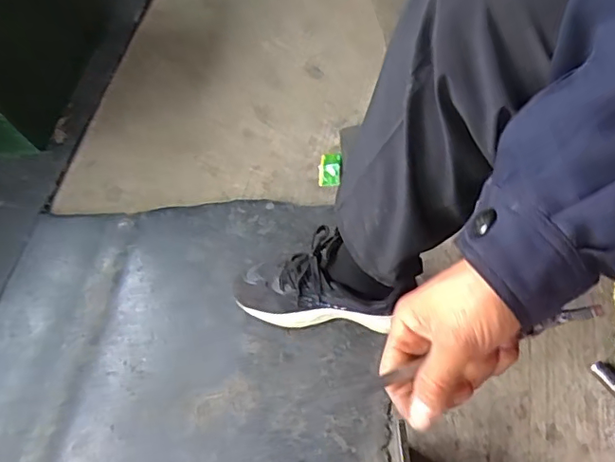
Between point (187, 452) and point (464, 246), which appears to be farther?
point (187, 452)

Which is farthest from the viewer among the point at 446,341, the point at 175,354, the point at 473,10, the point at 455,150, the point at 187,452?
the point at 175,354

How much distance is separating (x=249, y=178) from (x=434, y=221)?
0.42 metres

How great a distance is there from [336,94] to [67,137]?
47.2 cm

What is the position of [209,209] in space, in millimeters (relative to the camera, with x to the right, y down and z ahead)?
(-153, -35, 874)

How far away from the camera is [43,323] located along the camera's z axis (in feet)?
2.65

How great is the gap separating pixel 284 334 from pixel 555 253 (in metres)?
0.49

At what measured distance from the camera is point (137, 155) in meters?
0.95

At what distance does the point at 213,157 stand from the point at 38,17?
13.91 inches

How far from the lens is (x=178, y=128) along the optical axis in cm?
97.2

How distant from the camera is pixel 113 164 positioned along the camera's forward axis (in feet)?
3.10

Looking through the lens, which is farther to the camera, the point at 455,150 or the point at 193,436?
the point at 193,436

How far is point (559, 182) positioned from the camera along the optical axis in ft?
0.98

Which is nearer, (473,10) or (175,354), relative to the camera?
(473,10)

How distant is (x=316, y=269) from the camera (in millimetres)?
657

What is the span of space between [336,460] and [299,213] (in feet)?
1.18

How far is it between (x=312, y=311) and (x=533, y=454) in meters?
0.32

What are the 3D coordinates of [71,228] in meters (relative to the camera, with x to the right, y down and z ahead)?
(-0.373, -0.005, 0.899)

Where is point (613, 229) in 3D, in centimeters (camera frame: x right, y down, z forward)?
(17.0, -0.1, 28.8)

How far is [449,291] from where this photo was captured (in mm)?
321

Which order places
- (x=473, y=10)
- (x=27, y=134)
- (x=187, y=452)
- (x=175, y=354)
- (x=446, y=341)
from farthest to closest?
(x=27, y=134) > (x=175, y=354) > (x=187, y=452) > (x=473, y=10) > (x=446, y=341)

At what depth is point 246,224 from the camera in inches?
33.03

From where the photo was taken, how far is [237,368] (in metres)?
0.72
